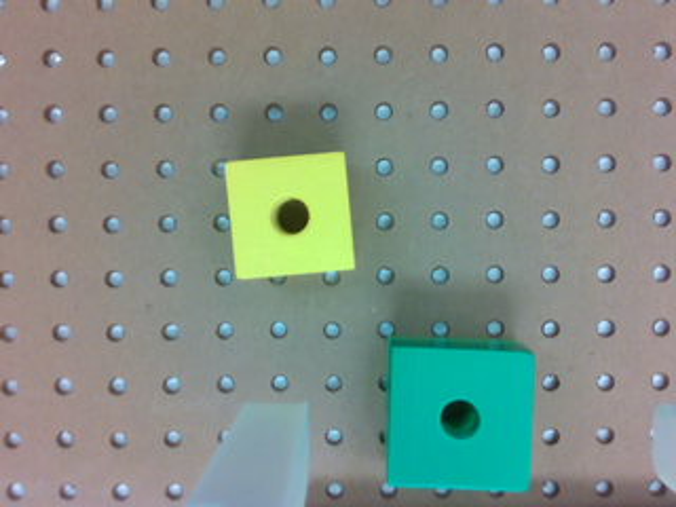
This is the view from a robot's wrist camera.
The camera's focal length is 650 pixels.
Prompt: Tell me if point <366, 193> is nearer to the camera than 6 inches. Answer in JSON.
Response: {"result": false}

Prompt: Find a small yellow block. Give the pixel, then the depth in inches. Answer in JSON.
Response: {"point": [288, 214], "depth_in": 11.7}

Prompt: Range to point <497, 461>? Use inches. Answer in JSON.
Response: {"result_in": 10.8}

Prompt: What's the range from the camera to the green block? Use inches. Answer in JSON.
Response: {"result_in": 11.6}

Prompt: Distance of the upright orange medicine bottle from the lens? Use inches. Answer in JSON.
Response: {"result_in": null}

